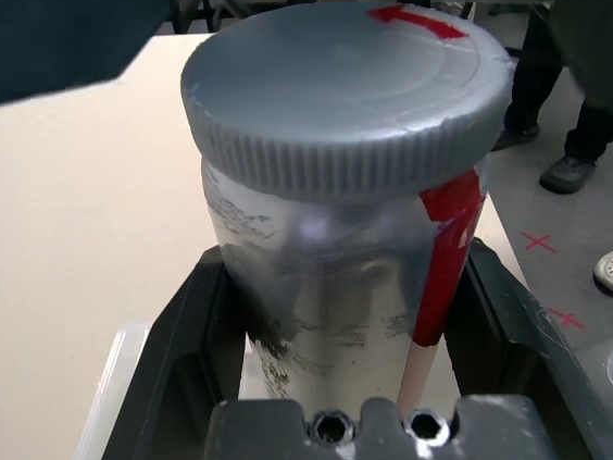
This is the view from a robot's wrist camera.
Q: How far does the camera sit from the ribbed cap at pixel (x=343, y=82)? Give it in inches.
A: ~2.9 in
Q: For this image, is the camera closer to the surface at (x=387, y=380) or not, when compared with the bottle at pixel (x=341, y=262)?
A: No
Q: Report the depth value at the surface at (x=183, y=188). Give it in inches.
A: ~15.4 in
